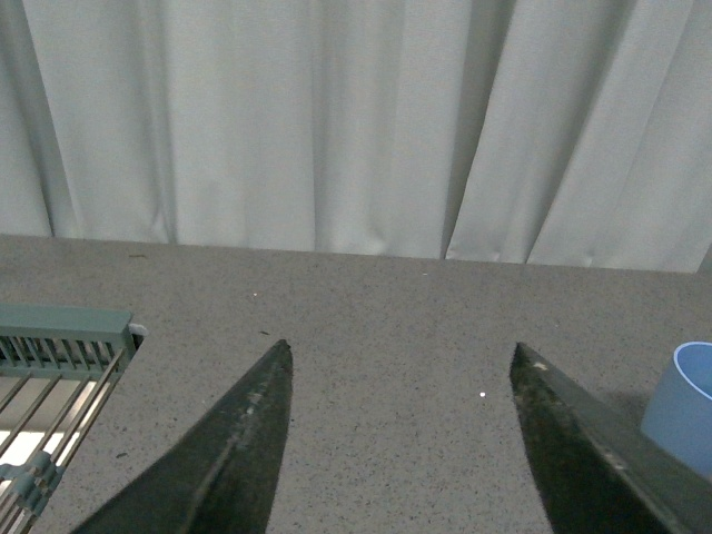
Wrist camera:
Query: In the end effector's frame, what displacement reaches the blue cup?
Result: That's 25 cm right, 21 cm down and 17 cm forward.
